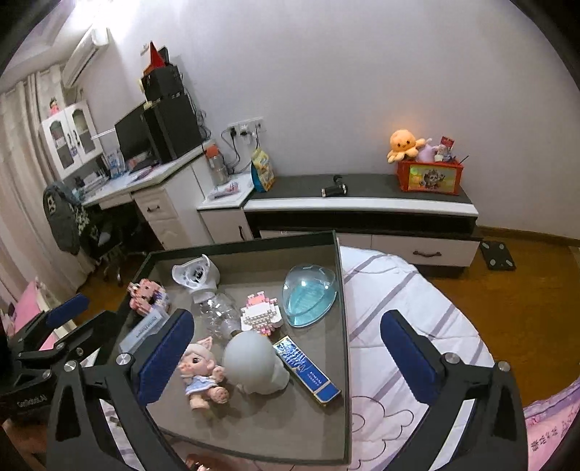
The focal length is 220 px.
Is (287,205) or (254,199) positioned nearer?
(287,205)

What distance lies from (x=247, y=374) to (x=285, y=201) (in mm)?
981

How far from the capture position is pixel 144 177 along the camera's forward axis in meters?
1.006

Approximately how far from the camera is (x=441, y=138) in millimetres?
868

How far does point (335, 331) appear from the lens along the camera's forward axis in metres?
0.215

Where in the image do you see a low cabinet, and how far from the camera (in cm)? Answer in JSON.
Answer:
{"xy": [363, 207], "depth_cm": 90.8}

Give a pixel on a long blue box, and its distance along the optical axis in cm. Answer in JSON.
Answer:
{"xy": [306, 370], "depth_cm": 17.6}

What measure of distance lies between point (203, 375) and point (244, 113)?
1.313 m

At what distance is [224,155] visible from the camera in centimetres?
132.1

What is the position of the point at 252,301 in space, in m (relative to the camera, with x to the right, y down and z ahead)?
(-0.036, 0.059, 0.240)

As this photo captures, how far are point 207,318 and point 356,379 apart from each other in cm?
18.0

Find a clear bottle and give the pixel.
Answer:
(218, 315)

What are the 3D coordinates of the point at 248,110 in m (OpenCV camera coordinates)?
(-0.210, -0.789, 1.096)

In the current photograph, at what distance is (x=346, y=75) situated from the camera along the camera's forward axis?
2.723 ft

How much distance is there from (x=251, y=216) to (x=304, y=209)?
1.004 feet

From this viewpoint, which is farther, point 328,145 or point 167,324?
point 328,145

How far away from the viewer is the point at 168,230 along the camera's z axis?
1161 mm

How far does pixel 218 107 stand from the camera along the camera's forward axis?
3.662ft

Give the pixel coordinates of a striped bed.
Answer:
(399,308)

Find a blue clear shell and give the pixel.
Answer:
(308, 297)

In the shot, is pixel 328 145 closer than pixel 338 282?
No

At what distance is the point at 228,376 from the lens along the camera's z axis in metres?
0.151

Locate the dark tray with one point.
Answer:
[343,326]
